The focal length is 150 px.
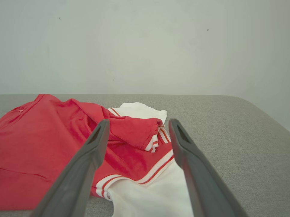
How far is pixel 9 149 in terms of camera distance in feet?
0.803

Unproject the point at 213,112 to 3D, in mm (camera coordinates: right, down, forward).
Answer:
(185, 11, 397)

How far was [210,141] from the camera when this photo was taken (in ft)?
0.948

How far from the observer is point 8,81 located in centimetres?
70.0

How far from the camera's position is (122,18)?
0.577 meters

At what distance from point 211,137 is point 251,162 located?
7.9cm

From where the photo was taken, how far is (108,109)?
1.150 ft

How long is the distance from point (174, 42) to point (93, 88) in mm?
405

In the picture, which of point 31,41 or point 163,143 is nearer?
point 163,143

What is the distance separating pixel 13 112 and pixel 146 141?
37.7cm

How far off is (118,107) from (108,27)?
0.367m

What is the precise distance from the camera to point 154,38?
60.3 centimetres

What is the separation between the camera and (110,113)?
0.319 meters

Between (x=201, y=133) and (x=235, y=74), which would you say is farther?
(x=235, y=74)

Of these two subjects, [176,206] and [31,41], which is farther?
[31,41]

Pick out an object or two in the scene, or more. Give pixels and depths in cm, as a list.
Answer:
- garment [26, 145]: 25.1 cm

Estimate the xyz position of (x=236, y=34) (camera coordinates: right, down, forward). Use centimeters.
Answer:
(35.6, -28.7, 58.5)

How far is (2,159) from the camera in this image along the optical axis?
0.230 meters
